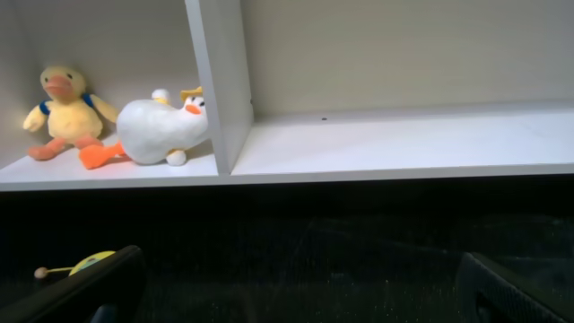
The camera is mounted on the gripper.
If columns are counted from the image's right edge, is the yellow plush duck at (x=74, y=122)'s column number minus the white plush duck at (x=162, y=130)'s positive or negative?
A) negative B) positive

B

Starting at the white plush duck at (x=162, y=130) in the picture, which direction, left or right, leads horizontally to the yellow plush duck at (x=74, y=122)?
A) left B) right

A

